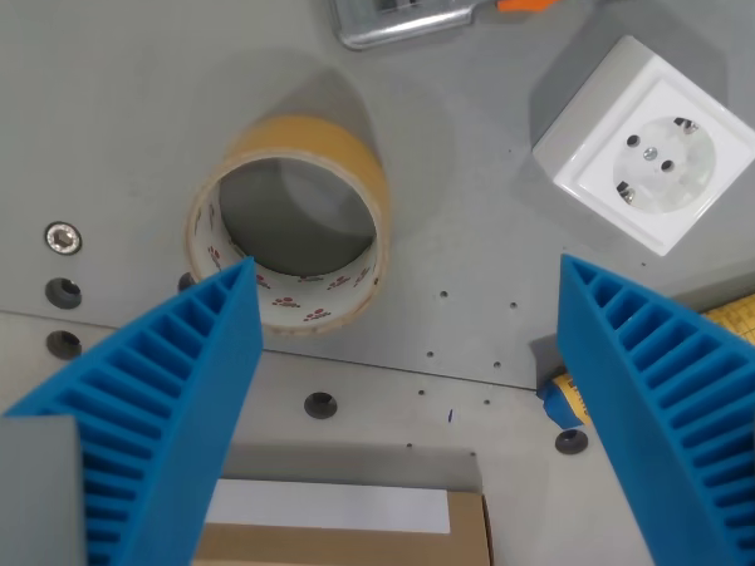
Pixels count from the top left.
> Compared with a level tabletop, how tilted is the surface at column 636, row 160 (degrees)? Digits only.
10
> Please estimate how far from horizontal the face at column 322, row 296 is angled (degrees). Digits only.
90
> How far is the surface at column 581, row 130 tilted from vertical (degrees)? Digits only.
2
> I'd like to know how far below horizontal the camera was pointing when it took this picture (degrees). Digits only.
63
